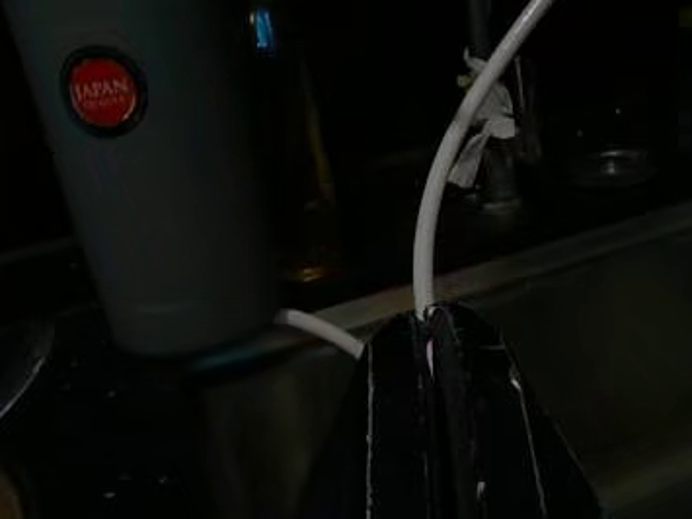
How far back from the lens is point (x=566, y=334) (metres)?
0.556 metres
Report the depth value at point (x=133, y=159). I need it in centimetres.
42.5 centimetres
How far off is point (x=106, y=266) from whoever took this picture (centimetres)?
46.0 centimetres
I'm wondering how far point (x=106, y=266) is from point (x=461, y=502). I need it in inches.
16.4 inches
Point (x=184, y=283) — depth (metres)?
0.454 metres
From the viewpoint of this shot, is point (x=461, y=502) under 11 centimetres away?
Yes
